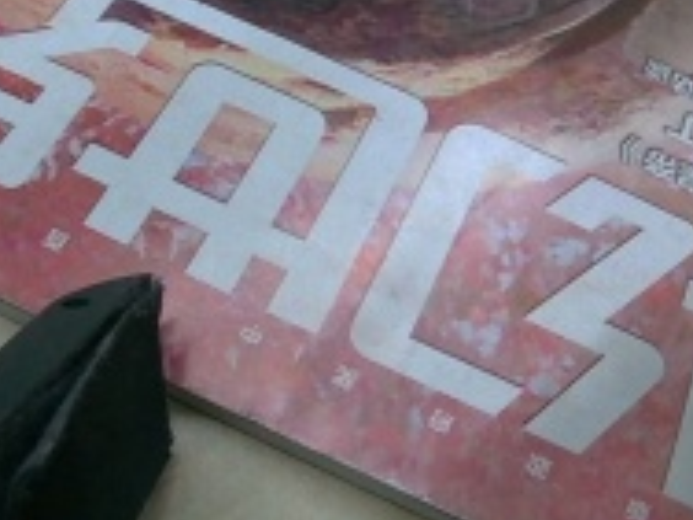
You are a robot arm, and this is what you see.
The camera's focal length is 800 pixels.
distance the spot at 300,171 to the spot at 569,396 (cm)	4
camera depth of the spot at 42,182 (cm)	10
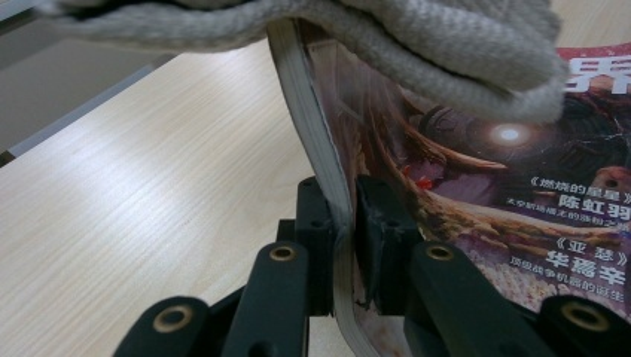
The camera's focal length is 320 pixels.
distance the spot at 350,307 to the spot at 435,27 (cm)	8
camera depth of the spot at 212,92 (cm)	36
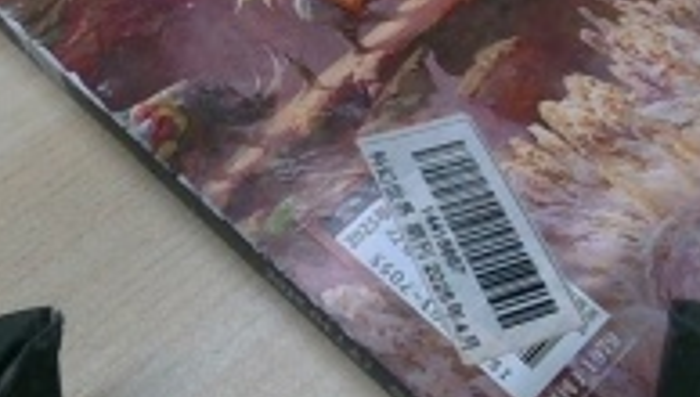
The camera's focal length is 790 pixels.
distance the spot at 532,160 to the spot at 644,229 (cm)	2
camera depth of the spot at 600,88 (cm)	14
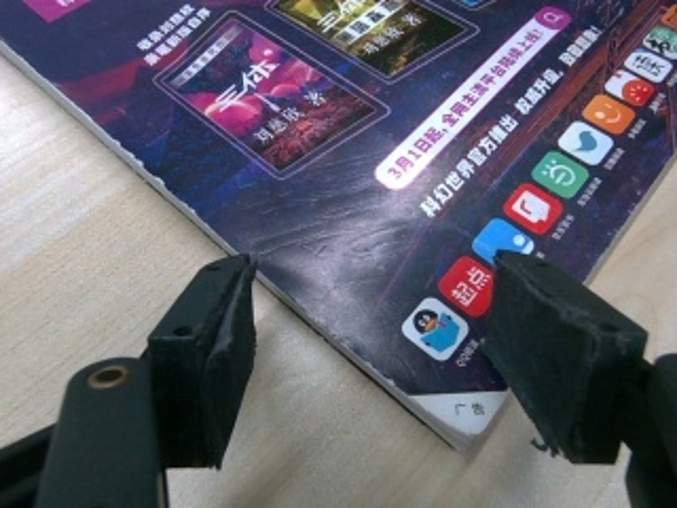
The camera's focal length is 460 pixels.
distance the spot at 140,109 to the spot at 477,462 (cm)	13
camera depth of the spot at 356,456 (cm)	10
